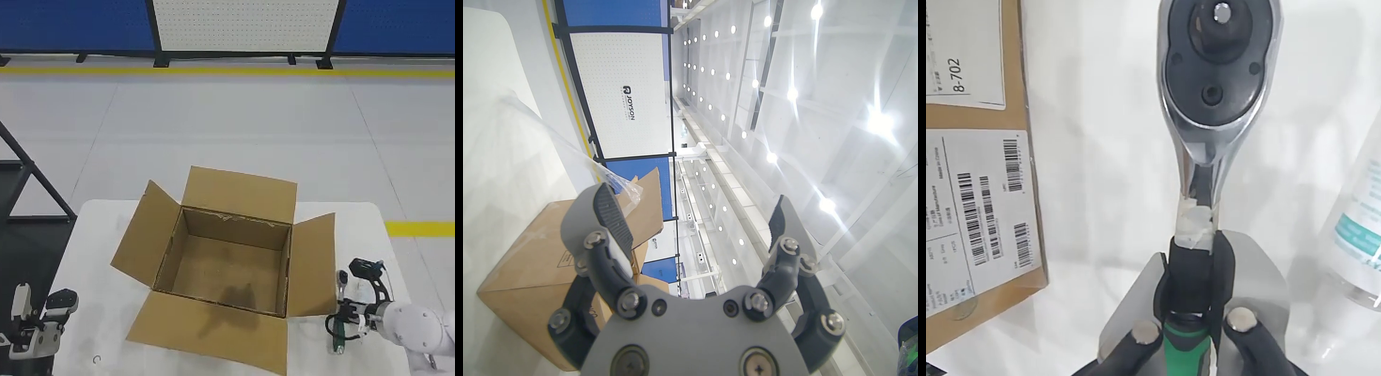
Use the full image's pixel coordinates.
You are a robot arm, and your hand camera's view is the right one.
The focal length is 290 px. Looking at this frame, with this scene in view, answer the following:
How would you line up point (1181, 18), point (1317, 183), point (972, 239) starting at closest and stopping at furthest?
point (1181, 18), point (1317, 183), point (972, 239)

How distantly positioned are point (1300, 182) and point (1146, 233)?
10.2 cm

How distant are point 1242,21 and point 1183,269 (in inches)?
3.20

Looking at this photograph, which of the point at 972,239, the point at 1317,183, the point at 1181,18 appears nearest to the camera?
the point at 1181,18

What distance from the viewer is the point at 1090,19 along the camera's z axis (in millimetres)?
186

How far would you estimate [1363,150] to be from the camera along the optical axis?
4.73 inches

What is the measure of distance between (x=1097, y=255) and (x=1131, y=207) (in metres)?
0.051

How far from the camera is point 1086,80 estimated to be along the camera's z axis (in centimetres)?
19.5

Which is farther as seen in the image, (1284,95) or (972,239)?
(972,239)

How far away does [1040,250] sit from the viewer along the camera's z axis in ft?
0.825

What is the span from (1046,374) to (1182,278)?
0.271m

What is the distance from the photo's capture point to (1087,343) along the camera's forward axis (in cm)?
25.1

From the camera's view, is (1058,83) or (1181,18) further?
(1058,83)

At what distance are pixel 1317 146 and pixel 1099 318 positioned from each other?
8.05 inches

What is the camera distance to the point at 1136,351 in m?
0.074

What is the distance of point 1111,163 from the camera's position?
19.8 centimetres

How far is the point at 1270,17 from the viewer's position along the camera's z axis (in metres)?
0.082

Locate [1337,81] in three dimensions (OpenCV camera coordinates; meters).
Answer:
(0.080, -0.047, 0.126)

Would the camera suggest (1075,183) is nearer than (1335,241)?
No

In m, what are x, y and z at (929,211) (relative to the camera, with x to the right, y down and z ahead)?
(-0.124, 0.015, 0.178)

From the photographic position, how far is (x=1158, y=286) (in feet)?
0.340

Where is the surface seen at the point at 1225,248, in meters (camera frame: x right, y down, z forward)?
(0.026, 0.023, 0.106)

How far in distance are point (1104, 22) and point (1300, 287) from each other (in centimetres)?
18.3
